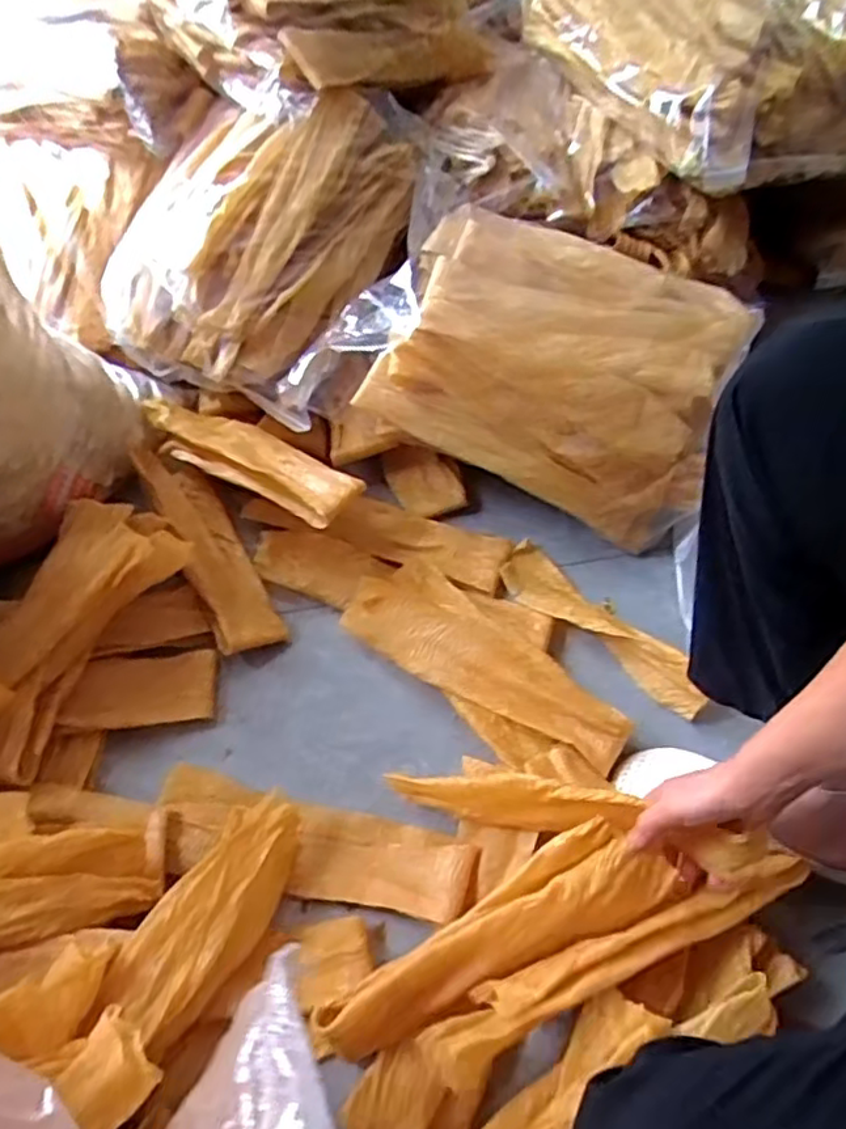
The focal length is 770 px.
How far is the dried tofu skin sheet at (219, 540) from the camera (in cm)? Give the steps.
Edge pixels: (147, 448), (242, 653)
Physical span: about 25.4 cm
Apparent span = sqrt((242 - 147)^2 + (653 - 448)^2) = 226 px
Distance = focal length * physical span / apparent span = 770 * 25.4 / 226 = 86.5 cm
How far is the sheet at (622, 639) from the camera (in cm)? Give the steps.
Edge pixels: (507, 560), (706, 705)
Physical span: about 26.7 cm
Apparent span = sqrt((706 - 507)^2 + (705 - 560)^2) = 246 px
Distance = focal length * physical span / apparent span = 770 * 26.7 / 246 = 83.6 cm
